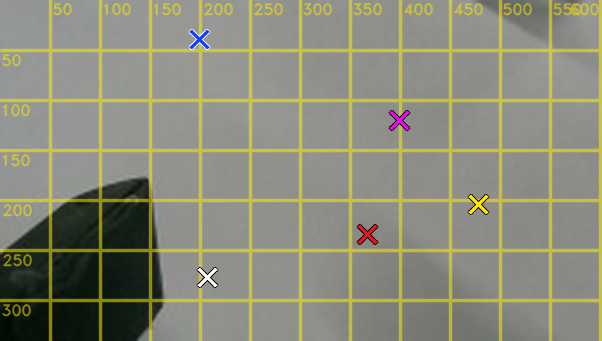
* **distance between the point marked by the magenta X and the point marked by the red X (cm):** 3.5
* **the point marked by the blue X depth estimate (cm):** 18.0
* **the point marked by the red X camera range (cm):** 15.1
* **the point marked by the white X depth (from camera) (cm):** 14.9
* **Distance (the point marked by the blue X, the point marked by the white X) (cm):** 7.3
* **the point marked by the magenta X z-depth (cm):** 16.4
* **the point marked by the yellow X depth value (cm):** 15.2
